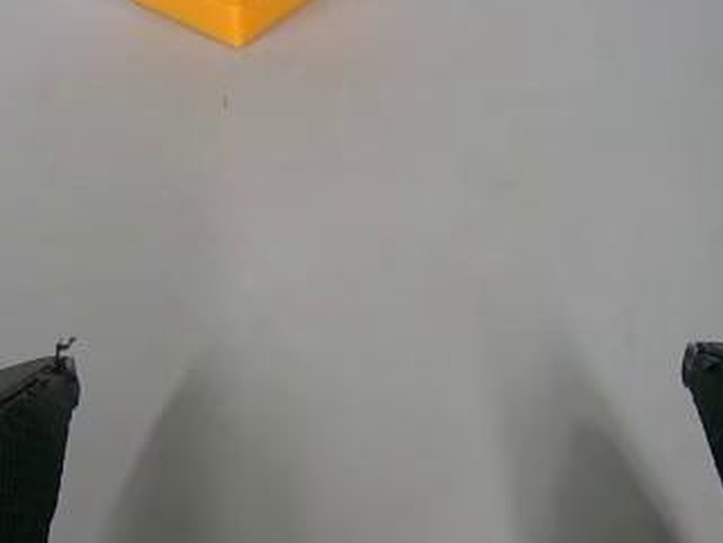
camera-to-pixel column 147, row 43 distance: 174 mm
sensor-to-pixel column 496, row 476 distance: 114 mm
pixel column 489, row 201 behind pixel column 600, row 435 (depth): 30 mm
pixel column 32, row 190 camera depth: 144 mm
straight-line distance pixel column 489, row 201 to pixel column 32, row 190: 75 mm
